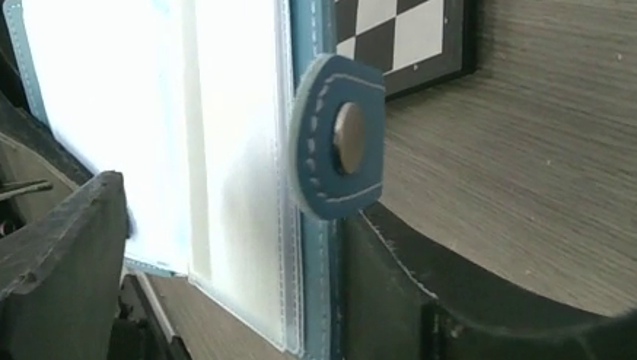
Give me the direct distance from the spot at pixel (x=80, y=12) to the spot at pixel (x=413, y=38). I need it in metres. -> 0.209 m.
For my depth test, please say which of the spot at pixel (x=627, y=25) and the spot at pixel (x=80, y=12) is the farther object. -> The spot at pixel (x=627, y=25).
At what distance from the camera does the spot at pixel (x=213, y=201) appear, in metres? -> 0.167 m.
need distance the spot at pixel (x=487, y=83) to the spot at pixel (x=617, y=98)
I need it in metres. -> 0.070 m.
Compute the depth of the spot at pixel (x=413, y=38) in camera coordinates. I need it in metres. -> 0.353 m.
Can you estimate how far the spot at pixel (x=627, y=25) is from the spot at pixel (x=213, y=201), in metres? -> 0.206 m.
Which lies at the greater depth: the spot at pixel (x=165, y=95) or the spot at pixel (x=617, y=98)? -> The spot at pixel (x=617, y=98).
So how far away from us is the spot at pixel (x=487, y=83) in this picture, in metres? -> 0.332 m.
